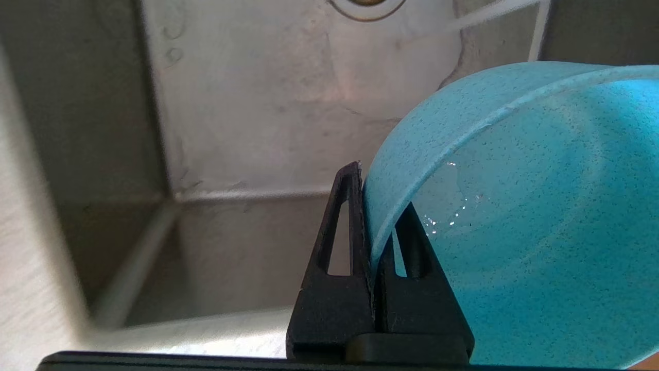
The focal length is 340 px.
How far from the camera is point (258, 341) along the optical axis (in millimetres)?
241

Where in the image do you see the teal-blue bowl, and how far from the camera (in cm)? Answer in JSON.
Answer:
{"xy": [520, 216], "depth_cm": 15.4}

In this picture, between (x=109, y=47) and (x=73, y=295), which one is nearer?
(x=73, y=295)

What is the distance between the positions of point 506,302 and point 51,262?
0.24 m

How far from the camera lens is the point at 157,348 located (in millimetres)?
227

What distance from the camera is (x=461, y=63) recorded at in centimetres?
45.2

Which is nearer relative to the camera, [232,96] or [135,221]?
[135,221]

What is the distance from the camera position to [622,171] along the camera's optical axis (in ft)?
0.41

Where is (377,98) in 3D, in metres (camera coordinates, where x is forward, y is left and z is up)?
(0.443, -0.067, 0.118)

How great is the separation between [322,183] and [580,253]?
331mm

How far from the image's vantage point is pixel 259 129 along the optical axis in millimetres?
416

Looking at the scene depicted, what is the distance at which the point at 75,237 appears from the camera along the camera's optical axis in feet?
0.68

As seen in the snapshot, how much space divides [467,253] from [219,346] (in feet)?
0.60

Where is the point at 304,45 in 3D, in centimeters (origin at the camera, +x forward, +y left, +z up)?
(39.8, 2.7, 17.0)

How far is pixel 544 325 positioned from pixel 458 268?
0.133 ft

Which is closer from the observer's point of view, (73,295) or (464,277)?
(464,277)

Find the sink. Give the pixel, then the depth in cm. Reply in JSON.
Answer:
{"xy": [247, 103], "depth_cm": 40.2}

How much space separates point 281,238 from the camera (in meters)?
0.36

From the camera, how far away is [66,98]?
0.20 m
